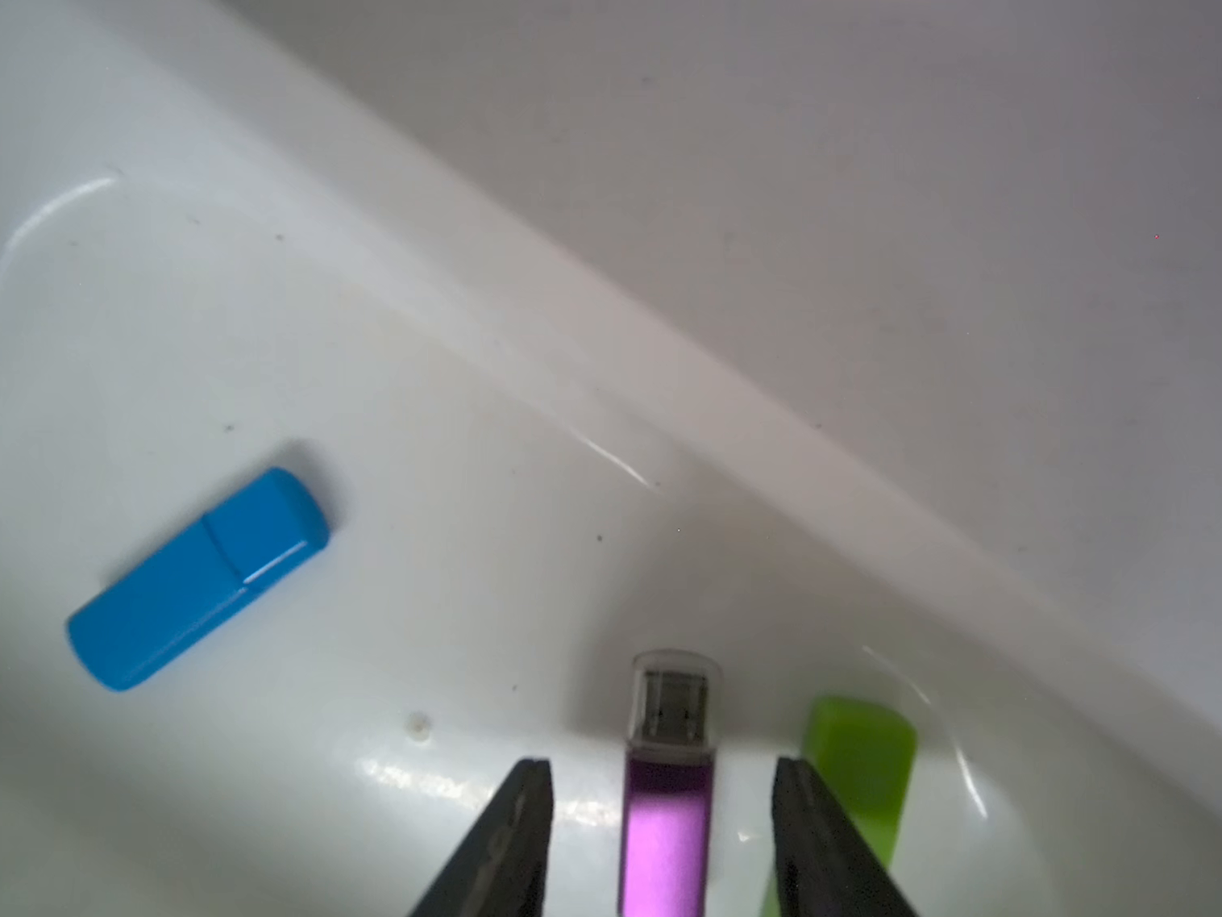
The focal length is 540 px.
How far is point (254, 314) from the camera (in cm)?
10.1
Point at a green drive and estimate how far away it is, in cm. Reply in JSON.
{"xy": [861, 772], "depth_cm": 10.1}
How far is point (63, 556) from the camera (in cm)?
10.8
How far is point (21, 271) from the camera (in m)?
0.10
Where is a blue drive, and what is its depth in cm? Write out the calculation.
Pixel: (201, 579)
Edge pixels: (83, 665), (312, 495)
Size in the image = sqrt((312 - 83)^2 + (665 - 495)^2) = 285 px
Actual size: about 5.3 cm
Depth = focal length * actual size / size in the image = 540 * 5.3 / 285 = 10.0 cm
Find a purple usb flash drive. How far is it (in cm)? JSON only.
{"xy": [664, 839], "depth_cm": 10.2}
